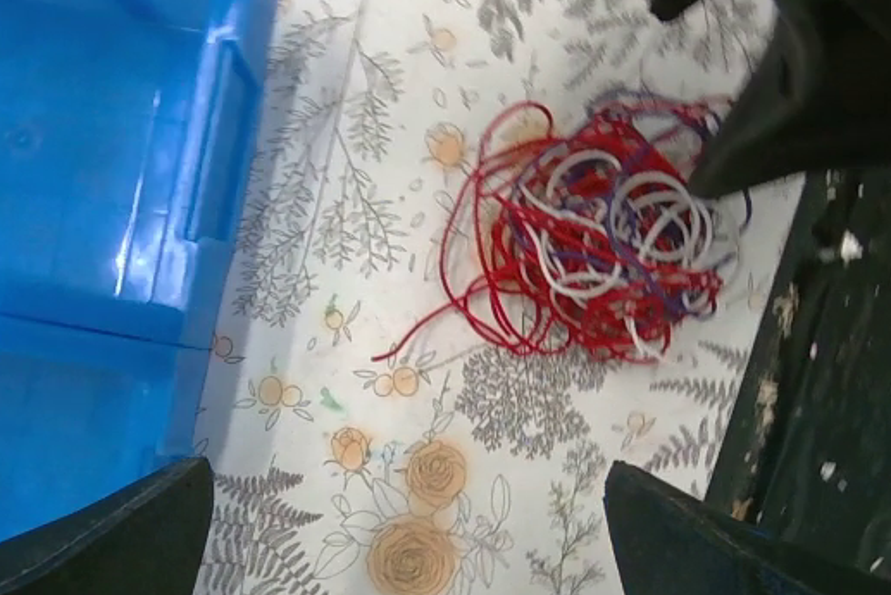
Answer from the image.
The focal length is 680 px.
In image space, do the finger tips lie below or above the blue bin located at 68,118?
In the shot, the finger tips are below the blue bin located at 68,118.

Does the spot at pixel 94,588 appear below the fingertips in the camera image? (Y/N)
Y.

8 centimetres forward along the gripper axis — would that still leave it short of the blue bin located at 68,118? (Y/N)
Y

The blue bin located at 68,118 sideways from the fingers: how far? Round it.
6 inches to the left or so.

